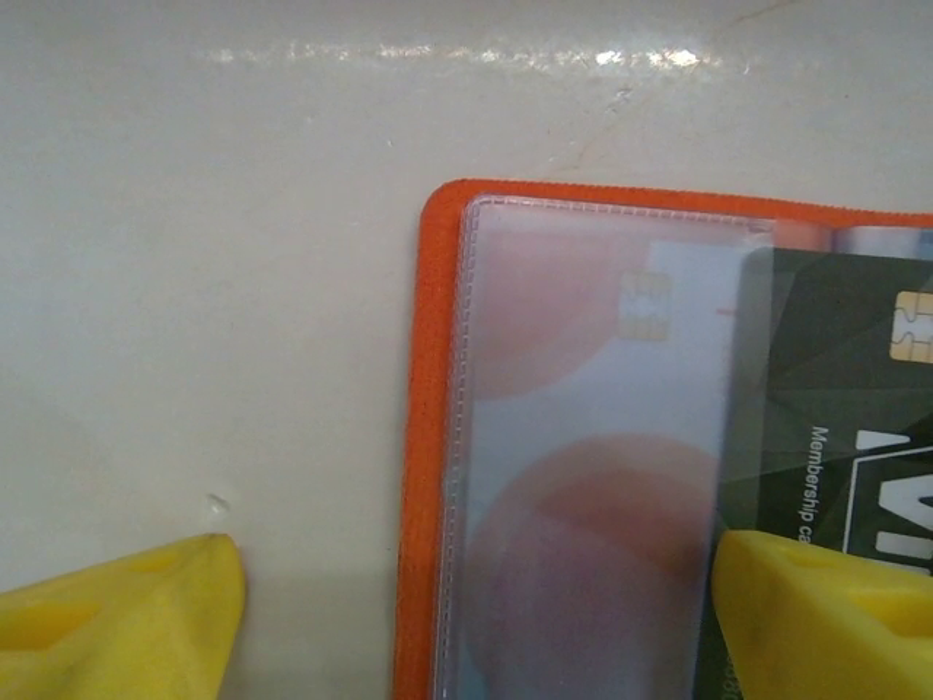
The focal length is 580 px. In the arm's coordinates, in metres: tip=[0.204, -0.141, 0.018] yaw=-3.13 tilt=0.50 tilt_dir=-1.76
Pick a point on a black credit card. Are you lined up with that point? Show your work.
Black credit card: at (827, 465)
Where the gripper would land: (476, 562)
Gap right in the picture ≈ 0.057 m
Gap up in the picture ≈ 0.014 m
Picture right, in the arm's axes = (cos(yaw), sin(yaw)) = (cos(-3.13), sin(-3.13)) = (-1.000, -0.012)
Picture up, in the arm's axes = (-sin(yaw), cos(yaw)) = (0.012, -1.000)
Move = gap right × picture right + gap up × picture up = 0.057 × (-1.000, -0.012) + 0.014 × (0.012, -1.000) = (-0.057, -0.015) m
New position = tip + move = (0.204, -0.141) + (-0.057, -0.015) = (0.147, -0.156) m
Distance to move = √((-0.057)² + (-0.015)²) = 0.059 m
Lined up (within 0.02 m)? 0.059 ≥ 0.02, so no
